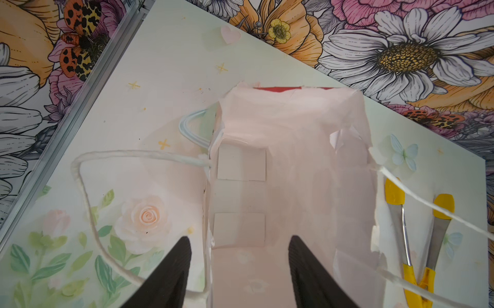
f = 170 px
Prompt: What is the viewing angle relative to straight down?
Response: Around 17°

